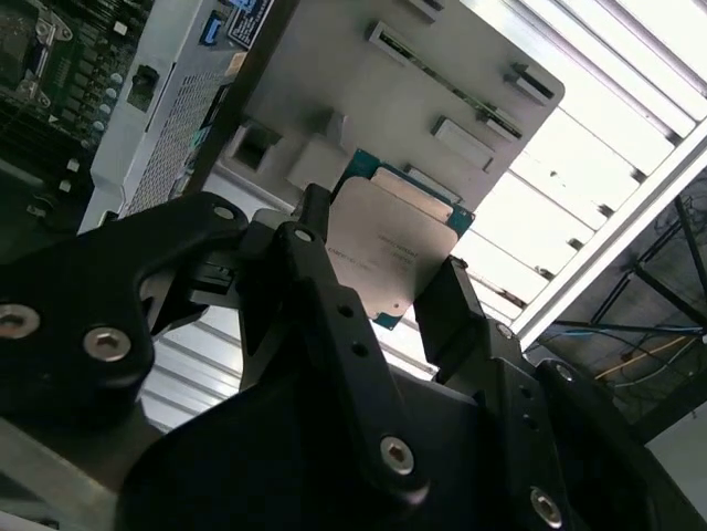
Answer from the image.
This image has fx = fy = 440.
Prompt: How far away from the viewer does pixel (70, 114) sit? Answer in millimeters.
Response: 344

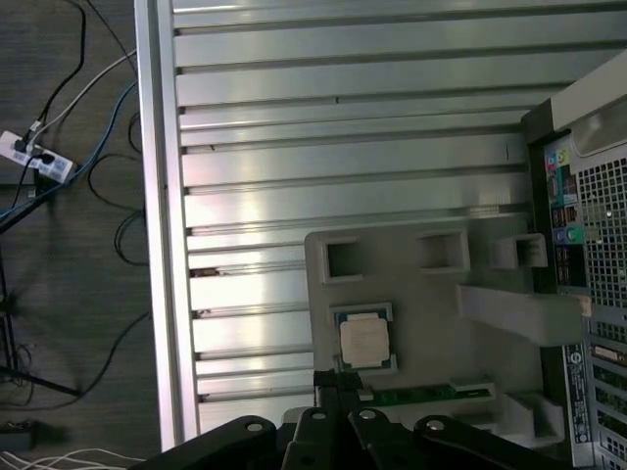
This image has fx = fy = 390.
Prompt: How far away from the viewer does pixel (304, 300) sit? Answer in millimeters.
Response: 371

